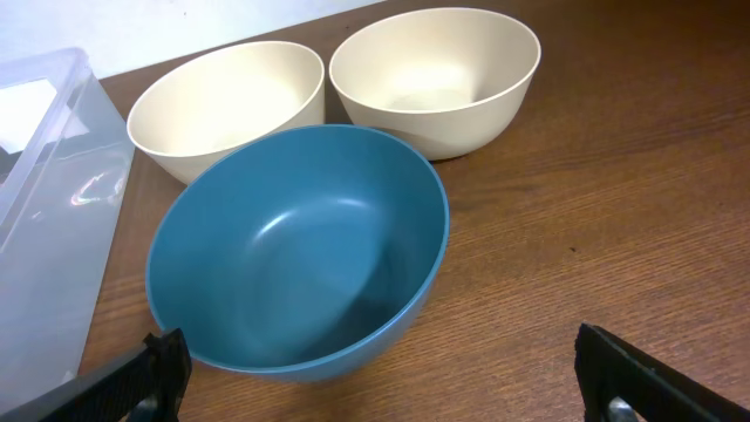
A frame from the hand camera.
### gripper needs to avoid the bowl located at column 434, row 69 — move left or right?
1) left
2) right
1) left

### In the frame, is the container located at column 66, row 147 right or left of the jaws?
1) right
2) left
2) left

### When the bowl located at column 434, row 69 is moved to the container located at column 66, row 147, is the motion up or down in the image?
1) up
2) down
2) down

